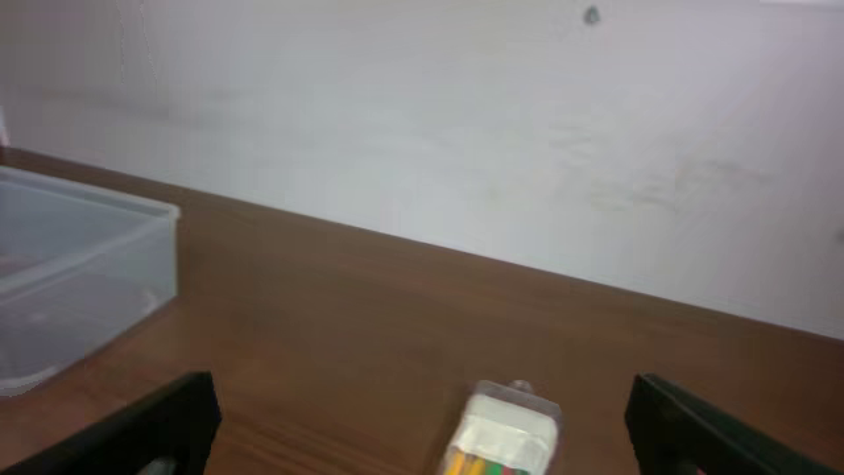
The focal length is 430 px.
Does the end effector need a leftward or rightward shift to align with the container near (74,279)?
Left, as far as I can tell.
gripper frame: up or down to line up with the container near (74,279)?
It's down in the gripper's frame.
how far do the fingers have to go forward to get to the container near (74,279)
About 20.6 centimetres, forward only.
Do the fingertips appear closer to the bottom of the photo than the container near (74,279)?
Yes.
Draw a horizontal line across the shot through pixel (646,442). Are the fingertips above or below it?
The fingertips appear above pixel (646,442) in the shot.
